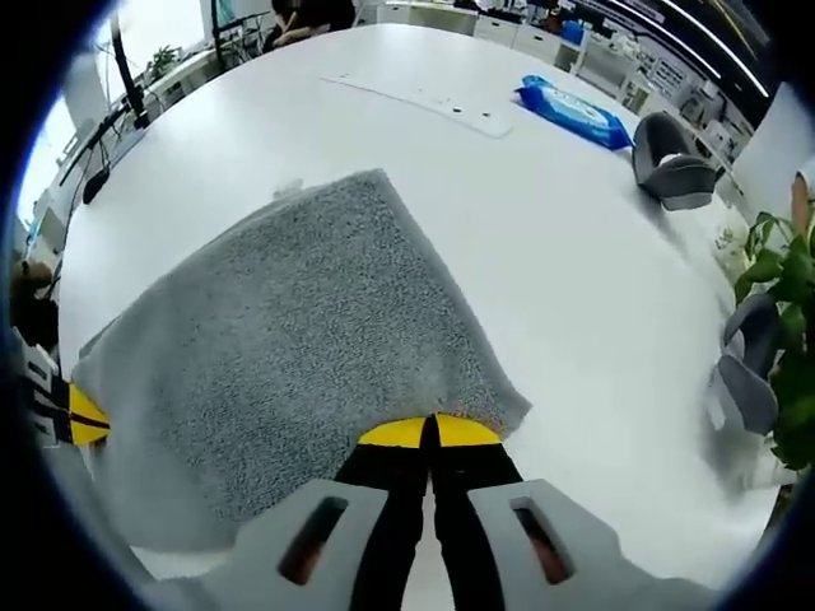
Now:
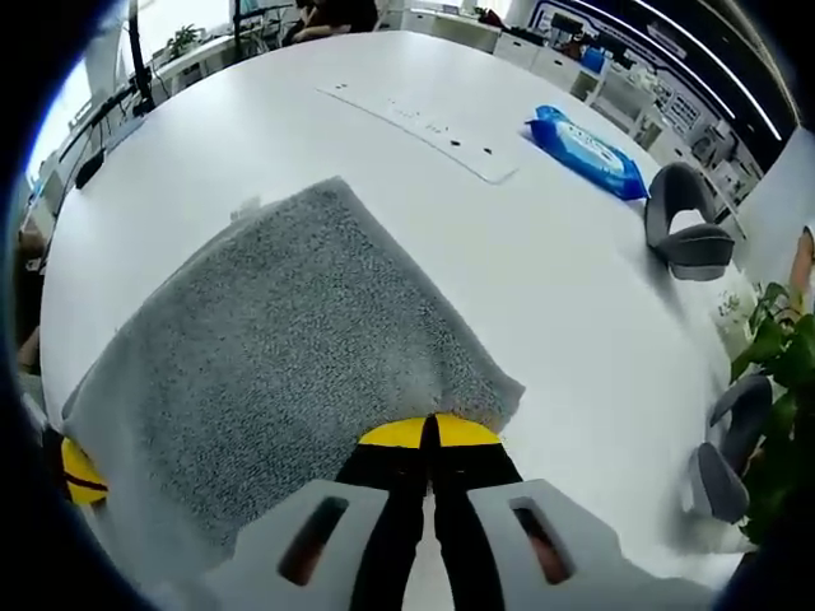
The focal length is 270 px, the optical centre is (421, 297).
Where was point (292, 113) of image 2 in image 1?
[305, 100]
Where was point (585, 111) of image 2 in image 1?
[570, 79]
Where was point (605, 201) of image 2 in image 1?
[594, 151]
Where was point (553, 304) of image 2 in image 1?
[561, 224]
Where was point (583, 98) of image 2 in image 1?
[568, 69]
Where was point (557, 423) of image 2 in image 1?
[584, 317]
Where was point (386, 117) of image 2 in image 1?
[393, 95]
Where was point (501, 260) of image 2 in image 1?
[512, 192]
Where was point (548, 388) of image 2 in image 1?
[570, 288]
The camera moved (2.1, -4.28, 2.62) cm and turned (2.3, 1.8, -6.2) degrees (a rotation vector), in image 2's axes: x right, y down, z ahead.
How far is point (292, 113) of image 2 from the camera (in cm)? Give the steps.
In image 1: (305, 100)
Lens distortion: too large to triangulate
Estimated depth ≈ 22.8 cm
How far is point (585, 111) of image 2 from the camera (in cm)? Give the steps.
In image 1: (570, 79)
Lens distortion: too large to triangulate
Estimated depth ≈ 43.5 cm
